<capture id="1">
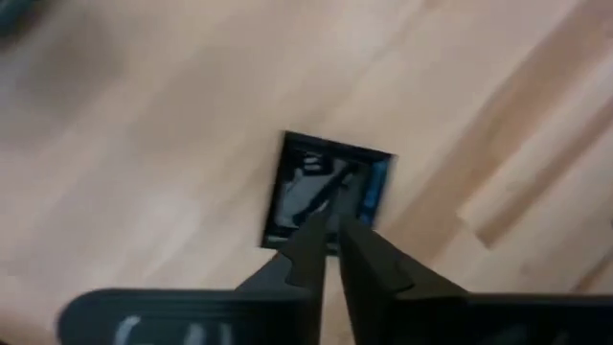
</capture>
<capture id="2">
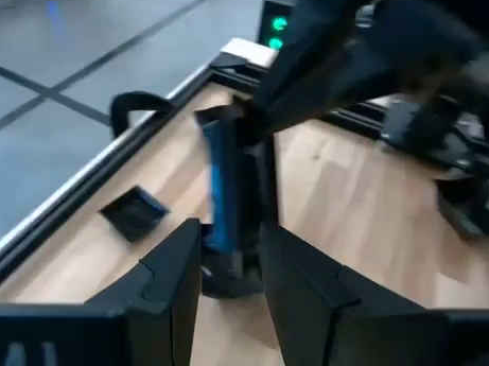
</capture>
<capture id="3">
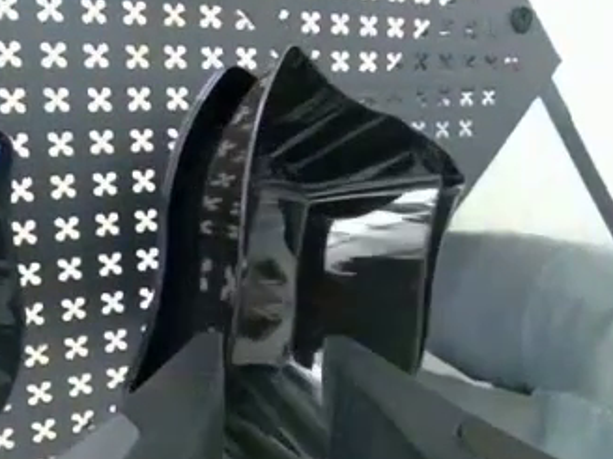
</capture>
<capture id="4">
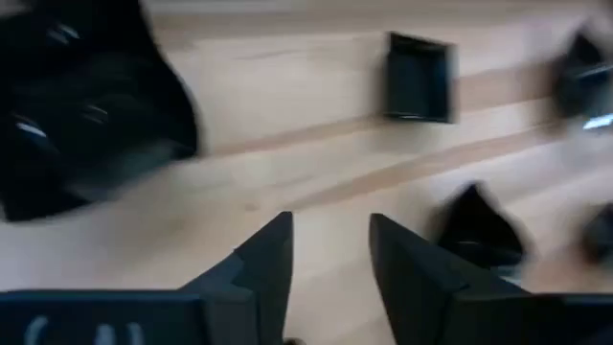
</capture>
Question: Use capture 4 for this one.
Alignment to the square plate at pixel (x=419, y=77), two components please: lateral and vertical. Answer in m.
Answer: right: 0.069 m and up: 0.046 m

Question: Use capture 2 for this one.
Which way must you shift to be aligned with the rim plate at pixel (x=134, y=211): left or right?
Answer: left

